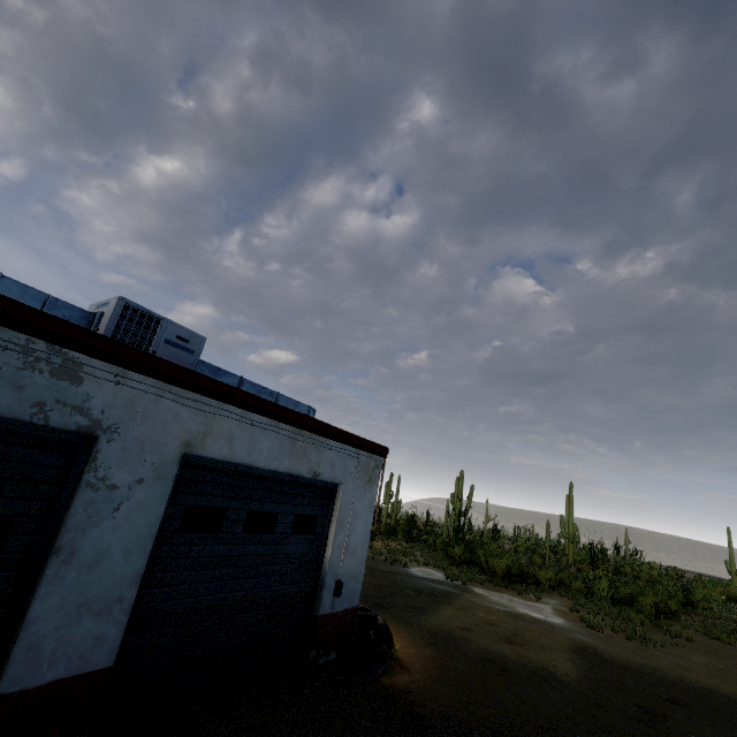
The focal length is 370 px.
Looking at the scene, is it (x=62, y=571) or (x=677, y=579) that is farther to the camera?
(x=677, y=579)

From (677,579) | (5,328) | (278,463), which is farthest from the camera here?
(677,579)

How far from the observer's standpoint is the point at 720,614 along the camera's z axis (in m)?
26.8

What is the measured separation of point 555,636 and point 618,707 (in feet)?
16.9

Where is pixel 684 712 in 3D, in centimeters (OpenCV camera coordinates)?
(741, 805, 863)

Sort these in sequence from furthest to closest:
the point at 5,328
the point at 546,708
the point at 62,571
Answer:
the point at 546,708 → the point at 62,571 → the point at 5,328

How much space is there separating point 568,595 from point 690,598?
12.5 m

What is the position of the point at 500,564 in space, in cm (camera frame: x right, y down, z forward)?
(815, 1213, 2277)

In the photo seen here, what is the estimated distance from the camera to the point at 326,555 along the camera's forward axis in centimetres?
725

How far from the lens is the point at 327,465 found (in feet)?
23.8

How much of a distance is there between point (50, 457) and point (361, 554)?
20.1 feet

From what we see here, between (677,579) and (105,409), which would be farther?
(677,579)

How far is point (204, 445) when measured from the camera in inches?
201

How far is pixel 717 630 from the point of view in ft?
66.9

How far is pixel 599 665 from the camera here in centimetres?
1074

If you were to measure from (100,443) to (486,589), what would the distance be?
22.4m

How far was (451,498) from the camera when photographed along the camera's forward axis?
3503 cm

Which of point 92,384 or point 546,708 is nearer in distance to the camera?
point 92,384

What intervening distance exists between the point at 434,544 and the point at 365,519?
2870 cm

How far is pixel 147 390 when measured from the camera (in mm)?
4508

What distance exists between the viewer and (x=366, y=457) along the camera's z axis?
838cm

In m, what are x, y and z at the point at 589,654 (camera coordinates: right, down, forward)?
(6.93, 8.99, 11.58)

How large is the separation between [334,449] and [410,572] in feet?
54.9
